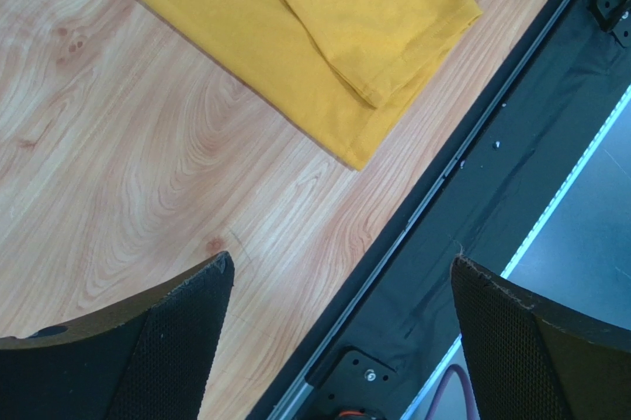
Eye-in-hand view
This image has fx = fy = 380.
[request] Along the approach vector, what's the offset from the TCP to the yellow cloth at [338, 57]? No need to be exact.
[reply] Something like 21 centimetres.
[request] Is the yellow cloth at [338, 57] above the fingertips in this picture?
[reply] Yes.
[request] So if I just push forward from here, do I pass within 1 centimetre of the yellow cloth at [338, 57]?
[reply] No.
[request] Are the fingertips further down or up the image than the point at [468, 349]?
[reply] In the image, the fingertips appear further up.
